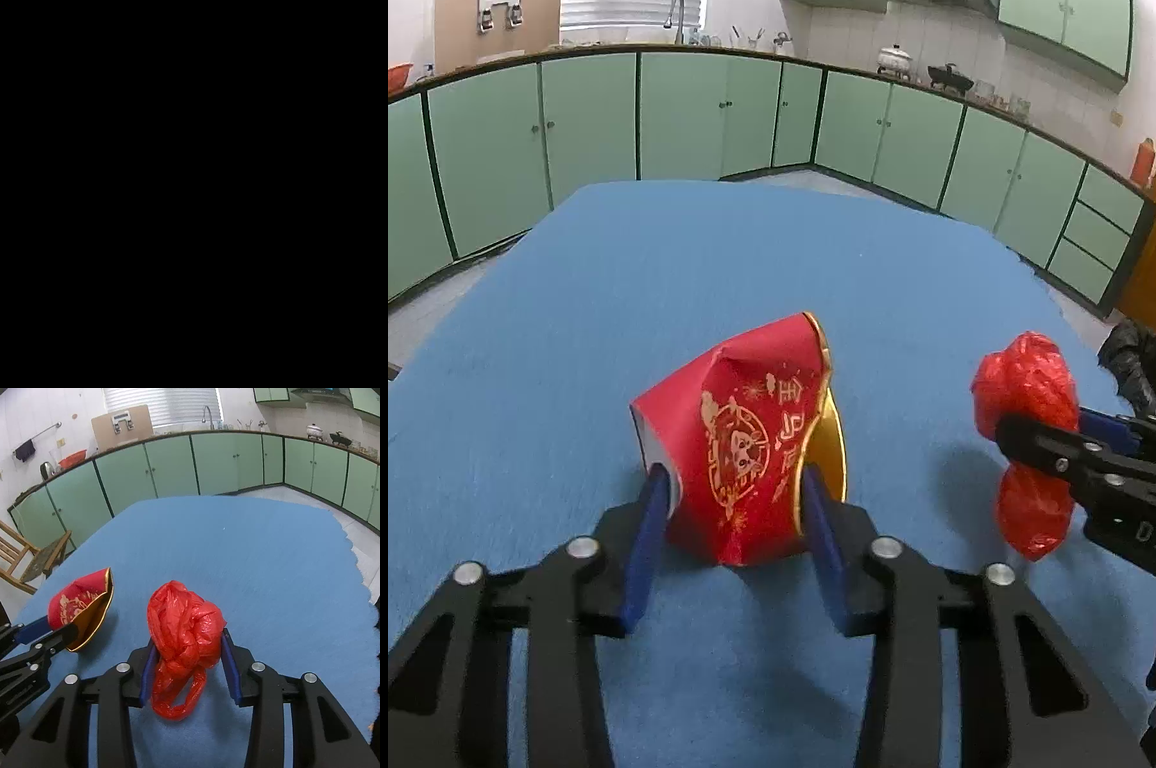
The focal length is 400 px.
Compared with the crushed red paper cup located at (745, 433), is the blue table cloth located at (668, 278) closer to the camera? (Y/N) N
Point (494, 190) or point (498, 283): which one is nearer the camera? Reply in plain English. point (498, 283)
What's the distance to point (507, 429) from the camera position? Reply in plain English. Roughly 16.2 centimeters.
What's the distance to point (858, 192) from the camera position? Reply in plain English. I'd say 218.7 centimeters.
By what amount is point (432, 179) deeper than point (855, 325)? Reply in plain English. It's 55.7 centimeters farther away.
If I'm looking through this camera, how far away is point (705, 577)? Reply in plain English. Close to 13.4 centimeters.
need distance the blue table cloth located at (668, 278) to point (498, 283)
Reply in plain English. Roughly 14.0 centimeters in a straight line.
